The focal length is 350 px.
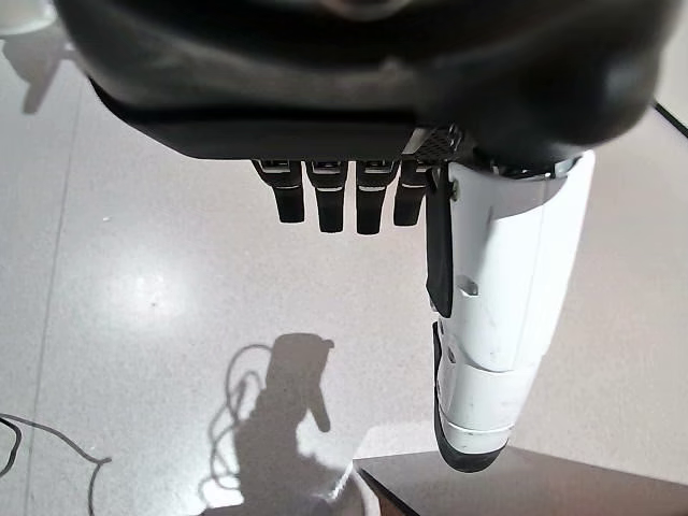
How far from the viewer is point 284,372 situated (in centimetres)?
58.9

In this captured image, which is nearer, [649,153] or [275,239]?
[275,239]

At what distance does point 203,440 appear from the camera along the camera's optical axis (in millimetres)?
516

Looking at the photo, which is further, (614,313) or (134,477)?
(614,313)

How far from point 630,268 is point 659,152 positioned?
21.99 inches

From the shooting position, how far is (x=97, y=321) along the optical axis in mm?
567

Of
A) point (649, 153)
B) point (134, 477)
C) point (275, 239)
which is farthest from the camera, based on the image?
point (649, 153)

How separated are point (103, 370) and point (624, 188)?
1310mm

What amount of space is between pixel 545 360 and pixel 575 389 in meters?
0.07

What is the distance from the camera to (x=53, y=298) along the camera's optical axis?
1.872 feet

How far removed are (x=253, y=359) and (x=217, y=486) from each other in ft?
0.59

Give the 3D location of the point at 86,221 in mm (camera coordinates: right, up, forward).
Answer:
(-494, 58, 644)

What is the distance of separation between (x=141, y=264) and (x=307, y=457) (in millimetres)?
434

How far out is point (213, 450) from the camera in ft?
1.68

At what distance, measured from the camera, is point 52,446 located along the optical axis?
0.48 m

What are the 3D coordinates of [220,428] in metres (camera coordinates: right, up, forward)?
(-0.201, -0.264, 0.528)

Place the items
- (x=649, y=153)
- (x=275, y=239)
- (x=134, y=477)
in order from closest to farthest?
(x=134, y=477) < (x=275, y=239) < (x=649, y=153)

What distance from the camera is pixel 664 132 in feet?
3.98

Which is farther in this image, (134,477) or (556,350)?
(556,350)

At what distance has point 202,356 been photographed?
0.57 m

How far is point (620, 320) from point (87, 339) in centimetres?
104.5

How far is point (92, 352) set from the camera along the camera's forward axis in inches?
21.42

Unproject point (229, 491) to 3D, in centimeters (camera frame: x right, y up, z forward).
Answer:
(-17.6, -33.6, 49.3)
